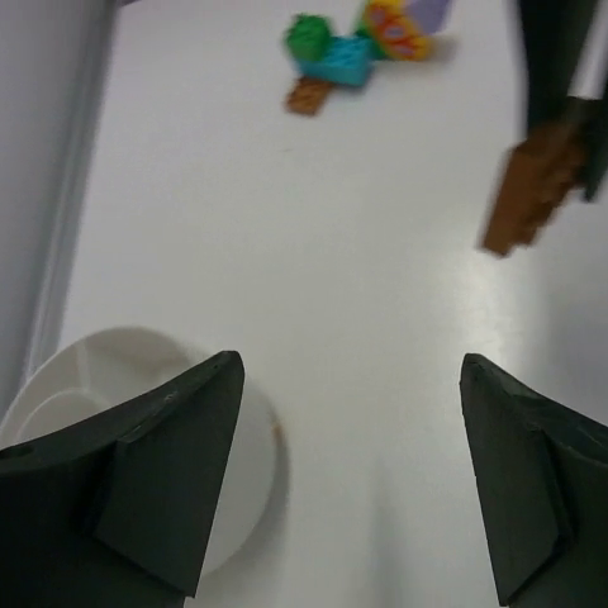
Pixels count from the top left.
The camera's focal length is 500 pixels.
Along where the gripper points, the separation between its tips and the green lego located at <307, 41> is 0.346 m.
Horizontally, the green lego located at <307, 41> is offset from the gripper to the left.
